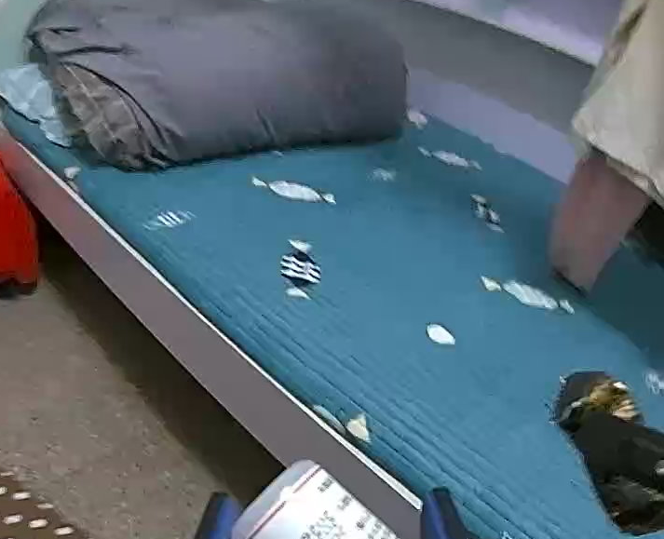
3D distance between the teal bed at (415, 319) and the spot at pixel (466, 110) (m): 1.13
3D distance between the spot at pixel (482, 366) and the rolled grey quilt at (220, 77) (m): 0.80
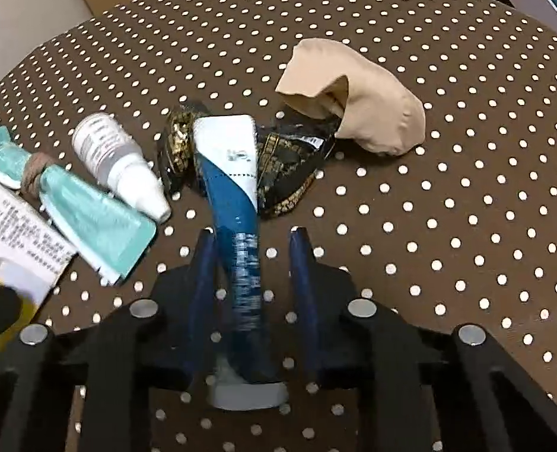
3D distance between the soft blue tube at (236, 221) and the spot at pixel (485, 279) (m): 0.09
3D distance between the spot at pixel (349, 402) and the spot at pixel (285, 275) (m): 0.05
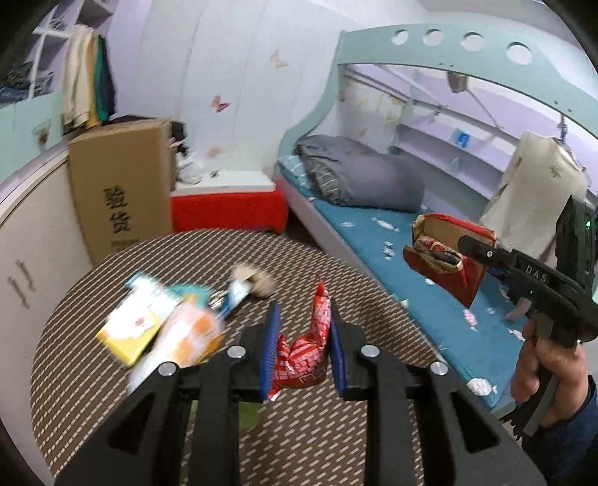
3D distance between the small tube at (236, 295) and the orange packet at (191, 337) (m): 0.09
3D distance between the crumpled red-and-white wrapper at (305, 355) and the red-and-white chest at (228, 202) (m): 1.37
